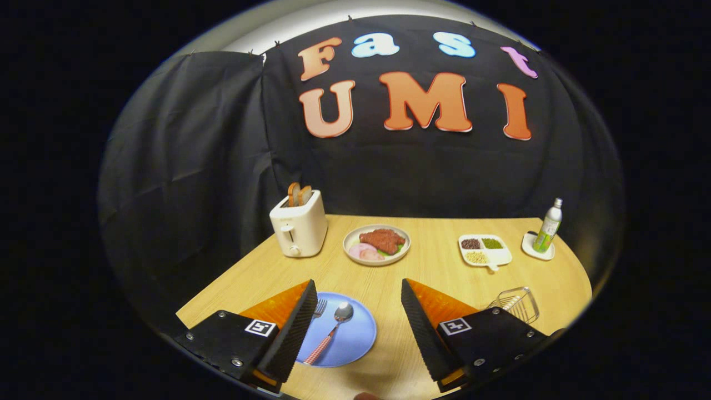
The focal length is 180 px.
Compare the depth of the spoon seen at 333,328 and the pale wooden table seen at 389,278. Which is farther? Reply in plain English. The pale wooden table.
Pixel 383,233 — depth, in inches? Reply in plain English. Depth: 22 in.
What's the distance to pixel 249,265 from the camera position, in inches? Reply in plain English. Its depth is about 19 in.
depth from camera for the blue plate seen at 355,338
Use inches. Reply in plain English. Roughly 9 in from the viewpoint.
For this image, determine the depth of pixel 418,170. Use inches. Reply in plain English. 27 in.
Depth reading at pixel 284,232, in inches? Reply in plain English. Maybe 19 in.
Can you tell if pixel 381,167 is more than 70 in away from the camera? True or false? False.
